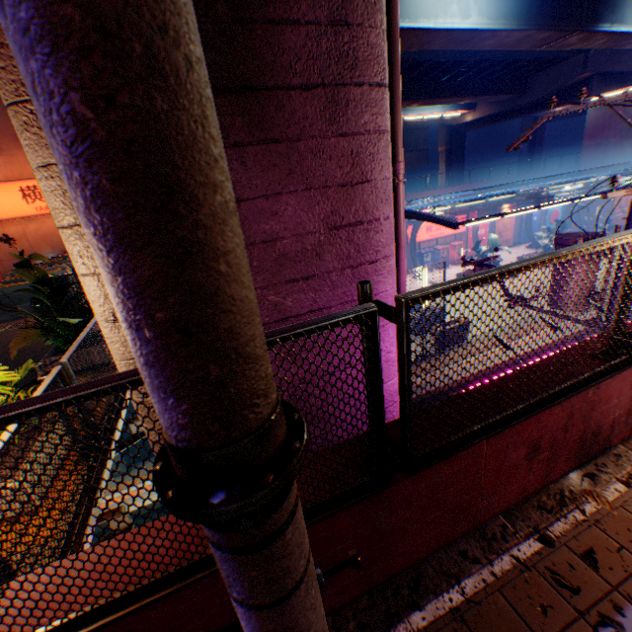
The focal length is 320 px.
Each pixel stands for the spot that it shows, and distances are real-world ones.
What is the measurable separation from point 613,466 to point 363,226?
3.30m

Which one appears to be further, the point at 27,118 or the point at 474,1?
the point at 474,1

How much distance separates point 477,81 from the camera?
2589 cm

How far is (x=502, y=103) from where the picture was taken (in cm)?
3002

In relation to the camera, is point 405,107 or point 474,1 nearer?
point 474,1

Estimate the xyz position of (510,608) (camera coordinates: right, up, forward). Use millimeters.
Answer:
(1326, -2002, 2160)

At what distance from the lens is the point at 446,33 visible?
42.2 ft

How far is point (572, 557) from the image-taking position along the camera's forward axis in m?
2.38

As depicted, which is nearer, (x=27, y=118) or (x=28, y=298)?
(x=27, y=118)

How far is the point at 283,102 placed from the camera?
2.61m

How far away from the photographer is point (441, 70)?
2334 cm

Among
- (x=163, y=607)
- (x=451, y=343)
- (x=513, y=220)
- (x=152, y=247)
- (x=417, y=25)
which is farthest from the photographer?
(x=513, y=220)

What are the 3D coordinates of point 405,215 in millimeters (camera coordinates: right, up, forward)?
(4666, 5234, 16500)

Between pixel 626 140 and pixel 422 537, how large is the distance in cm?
4421

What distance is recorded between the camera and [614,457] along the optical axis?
3061 mm

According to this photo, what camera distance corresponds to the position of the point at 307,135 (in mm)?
2758

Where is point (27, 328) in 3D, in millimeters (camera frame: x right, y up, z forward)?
(-4781, -204, 5230)

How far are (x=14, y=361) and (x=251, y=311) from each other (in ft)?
30.2

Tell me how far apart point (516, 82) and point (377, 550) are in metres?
37.3

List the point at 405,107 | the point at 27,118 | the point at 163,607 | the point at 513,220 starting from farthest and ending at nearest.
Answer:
the point at 513,220
the point at 405,107
the point at 27,118
the point at 163,607

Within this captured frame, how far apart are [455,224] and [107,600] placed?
14867mm

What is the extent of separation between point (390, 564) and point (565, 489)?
5.89 ft

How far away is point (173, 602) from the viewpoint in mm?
1659
